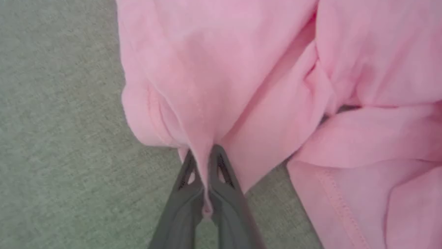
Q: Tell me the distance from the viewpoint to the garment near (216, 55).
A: Around 10.4 cm.
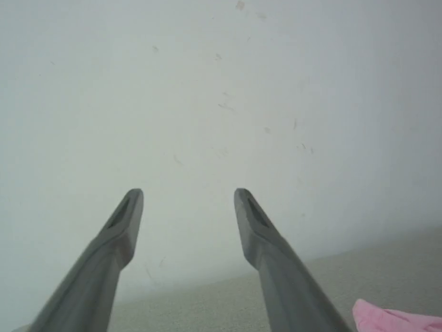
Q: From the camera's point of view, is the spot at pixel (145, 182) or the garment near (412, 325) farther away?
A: The spot at pixel (145, 182).
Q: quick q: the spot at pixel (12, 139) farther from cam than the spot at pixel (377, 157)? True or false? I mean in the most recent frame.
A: False.
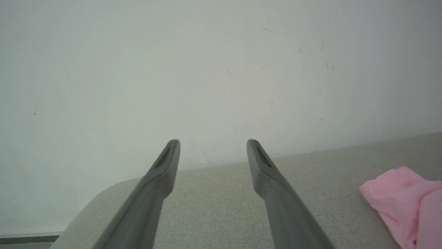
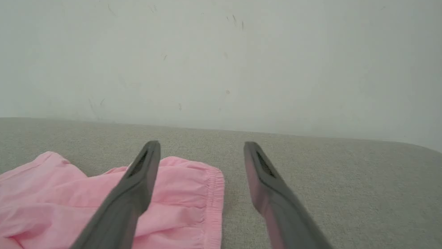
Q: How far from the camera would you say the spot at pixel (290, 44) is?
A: Around 46.5 cm.
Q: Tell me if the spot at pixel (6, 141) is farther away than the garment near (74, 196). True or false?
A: True.
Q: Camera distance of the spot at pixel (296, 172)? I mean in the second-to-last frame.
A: Around 36.1 cm.
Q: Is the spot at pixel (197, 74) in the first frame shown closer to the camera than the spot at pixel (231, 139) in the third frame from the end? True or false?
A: True.
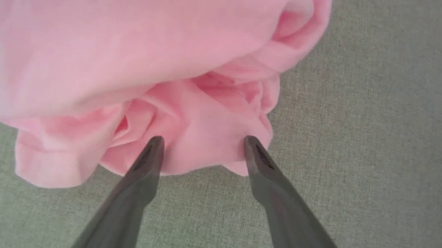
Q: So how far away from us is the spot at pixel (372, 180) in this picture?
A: Around 15.6 cm.
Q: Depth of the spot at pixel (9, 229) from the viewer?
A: Around 13.6 cm.
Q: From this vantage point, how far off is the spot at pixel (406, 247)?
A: Around 15.0 cm.
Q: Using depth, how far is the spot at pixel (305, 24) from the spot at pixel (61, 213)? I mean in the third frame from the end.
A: Around 110.3 cm.
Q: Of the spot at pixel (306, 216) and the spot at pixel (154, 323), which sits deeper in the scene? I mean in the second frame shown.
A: The spot at pixel (306, 216).
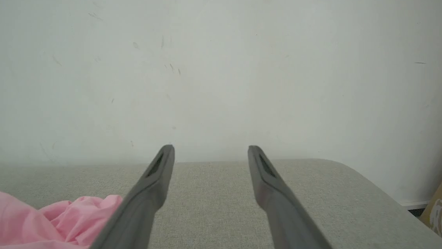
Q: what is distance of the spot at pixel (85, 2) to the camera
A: Around 38.7 cm.
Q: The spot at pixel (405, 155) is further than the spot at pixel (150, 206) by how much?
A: Around 55.9 cm.
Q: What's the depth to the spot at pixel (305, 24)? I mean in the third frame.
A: Around 43.2 cm.
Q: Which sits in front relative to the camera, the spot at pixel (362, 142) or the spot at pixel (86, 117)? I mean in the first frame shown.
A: The spot at pixel (362, 142).
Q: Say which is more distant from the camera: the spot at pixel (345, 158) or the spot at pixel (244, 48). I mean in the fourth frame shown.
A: The spot at pixel (244, 48).
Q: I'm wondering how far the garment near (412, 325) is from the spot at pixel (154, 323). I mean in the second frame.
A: Around 33.3 cm.
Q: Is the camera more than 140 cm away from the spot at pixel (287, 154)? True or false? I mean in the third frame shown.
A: False.
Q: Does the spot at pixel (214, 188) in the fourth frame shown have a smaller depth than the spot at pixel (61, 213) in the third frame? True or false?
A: True.
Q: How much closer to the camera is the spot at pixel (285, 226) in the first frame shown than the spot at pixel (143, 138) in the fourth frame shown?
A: 29.3 cm.
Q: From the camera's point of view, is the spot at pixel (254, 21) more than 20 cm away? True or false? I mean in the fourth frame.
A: True.
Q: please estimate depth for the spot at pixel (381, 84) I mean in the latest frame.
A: Around 52.7 cm.
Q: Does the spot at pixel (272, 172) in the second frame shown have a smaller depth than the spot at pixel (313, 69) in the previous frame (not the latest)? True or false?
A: False.
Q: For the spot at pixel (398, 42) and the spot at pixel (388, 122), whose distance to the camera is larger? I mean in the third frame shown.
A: The spot at pixel (388, 122).
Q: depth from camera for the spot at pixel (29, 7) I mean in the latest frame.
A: Around 38.0 cm.
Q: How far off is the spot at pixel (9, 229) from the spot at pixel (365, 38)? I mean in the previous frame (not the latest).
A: Around 31.6 cm.
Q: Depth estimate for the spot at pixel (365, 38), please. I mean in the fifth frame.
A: Around 17.2 cm.
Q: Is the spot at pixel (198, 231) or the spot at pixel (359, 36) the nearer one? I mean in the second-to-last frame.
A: The spot at pixel (198, 231).
